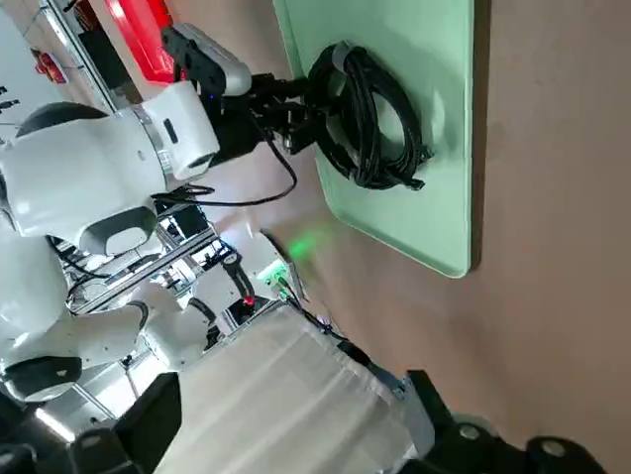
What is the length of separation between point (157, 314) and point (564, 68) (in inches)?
35.22

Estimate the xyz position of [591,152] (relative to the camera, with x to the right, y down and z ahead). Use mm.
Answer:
(203, -62, 278)

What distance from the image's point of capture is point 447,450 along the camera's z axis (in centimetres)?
9.1

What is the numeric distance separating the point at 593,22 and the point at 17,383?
71.4 cm

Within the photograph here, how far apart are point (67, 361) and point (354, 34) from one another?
1.913 feet

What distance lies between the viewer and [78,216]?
326mm

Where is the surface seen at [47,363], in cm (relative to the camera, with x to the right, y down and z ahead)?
(-37.5, 17.7, 53.2)

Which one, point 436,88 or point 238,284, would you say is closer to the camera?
point 436,88

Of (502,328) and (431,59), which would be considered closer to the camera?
(431,59)

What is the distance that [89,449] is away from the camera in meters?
0.092

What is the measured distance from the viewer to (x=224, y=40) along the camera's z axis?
0.630m

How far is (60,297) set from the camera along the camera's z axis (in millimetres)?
455

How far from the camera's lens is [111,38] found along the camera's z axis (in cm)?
121.0

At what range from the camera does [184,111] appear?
0.331m

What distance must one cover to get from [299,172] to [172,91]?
1.188 feet

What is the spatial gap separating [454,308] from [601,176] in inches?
11.51

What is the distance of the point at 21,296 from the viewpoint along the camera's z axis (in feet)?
1.344

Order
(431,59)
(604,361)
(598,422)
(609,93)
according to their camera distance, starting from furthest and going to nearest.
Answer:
(598,422)
(604,361)
(431,59)
(609,93)

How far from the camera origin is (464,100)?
337 mm

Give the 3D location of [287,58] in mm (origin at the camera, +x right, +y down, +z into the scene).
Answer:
(-36, -231, 495)

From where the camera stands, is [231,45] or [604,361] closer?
[604,361]

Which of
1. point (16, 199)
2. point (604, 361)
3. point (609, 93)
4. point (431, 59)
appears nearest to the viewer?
point (609, 93)

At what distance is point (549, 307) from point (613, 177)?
16.8 centimetres
